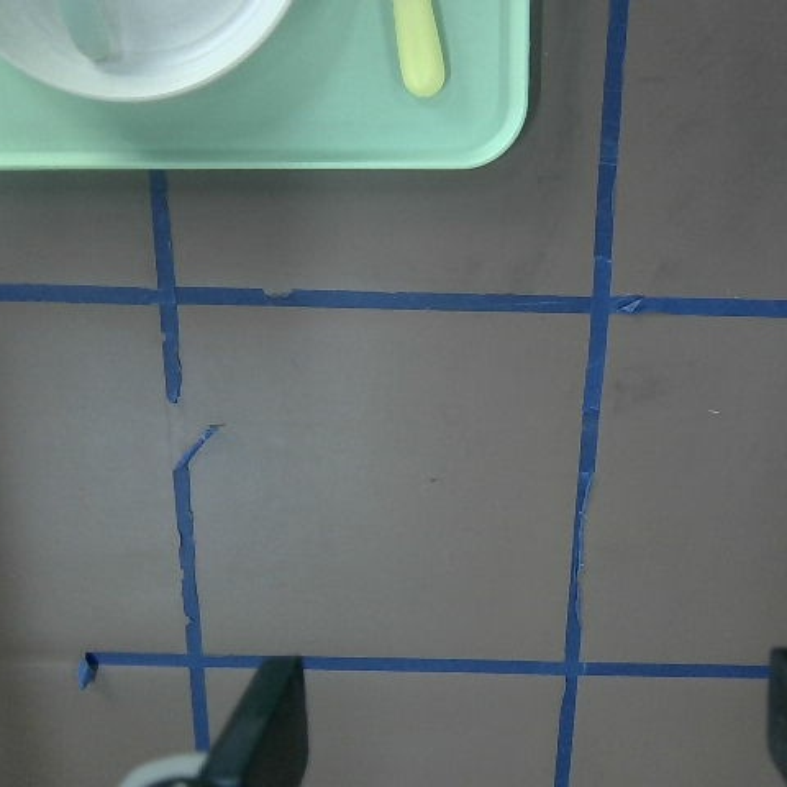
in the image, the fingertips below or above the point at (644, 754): Above
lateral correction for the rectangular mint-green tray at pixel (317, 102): Left 96 millimeters
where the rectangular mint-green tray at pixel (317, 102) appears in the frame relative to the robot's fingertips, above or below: Above
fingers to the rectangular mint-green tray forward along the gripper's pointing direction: 253 millimeters
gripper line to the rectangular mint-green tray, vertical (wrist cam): Up 184 millimeters
